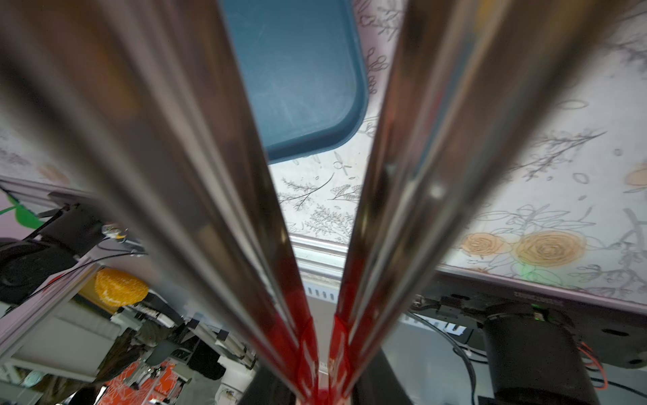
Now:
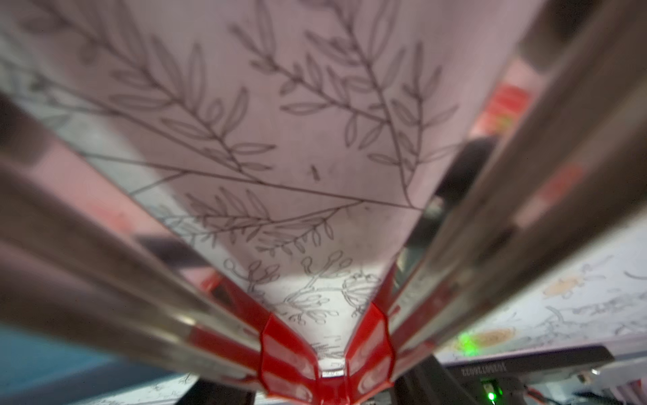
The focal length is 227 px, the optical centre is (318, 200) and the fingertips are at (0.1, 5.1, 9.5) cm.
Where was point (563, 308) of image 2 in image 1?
[644, 221]
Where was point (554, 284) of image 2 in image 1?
[638, 168]
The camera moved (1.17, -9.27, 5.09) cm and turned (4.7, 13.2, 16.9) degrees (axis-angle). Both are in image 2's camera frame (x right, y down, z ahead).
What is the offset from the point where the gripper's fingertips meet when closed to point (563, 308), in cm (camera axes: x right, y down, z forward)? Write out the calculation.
Same point in image 1: (644, 221)
Lens distortion: small
Corrected for the turn = (644, 221) rotated by (-4.7, -13.2, -16.9) degrees = (518, 166)
Parallax in y = 166 - 308 = -142 px
Pixels from centre = 166 - 200 = -34 px
Depth = (focal length × move down - pixels from centre × move ahead) / parallax = (227 × (-9.27) - (-34) × 5.09) / (-142) = (-2104.29 - (-173.06)) / (-142) = -1931.23 / (-142) = 13.6 cm
Right of the camera ≈ 14.7 cm
Down from the camera ≈ 6.1 cm
From the fingertips = (right, down, depth) - fingertips = (14.7, 6.1, 13.6) - (0.1, 5.1, 9.5) = (14.6, 1.0, 4.1) cm
Is that point where the fingertips would close? no
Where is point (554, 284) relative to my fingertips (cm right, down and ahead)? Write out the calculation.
Same point in image 1: (638, 168)
Lens distortion: small
Corrected for the turn = (638, 168) rotated by (-4.7, -13.2, -16.9) degrees = (501, 128)
Parallax in y = 128 - 284 = -156 px
Pixels from centre = 128 - 200 = -72 px
Depth = (focal length × move down - pixels from centre × move ahead) / parallax = (227 × (-9.27) - (-72) × 5.09) / (-156) = (-2104.29 - (-366.48)) / (-156) = -1737.81 / (-156) = 11.1 cm
Right of the camera ≈ 11.6 cm
Down from the camera ≈ 3.8 cm
From the fingertips = (right, down, depth) - fingertips = (11.6, 3.8, 11.1) - (0.1, 5.1, 9.5) = (11.5, -1.3, 1.6) cm
Is that point where the fingertips would close? no
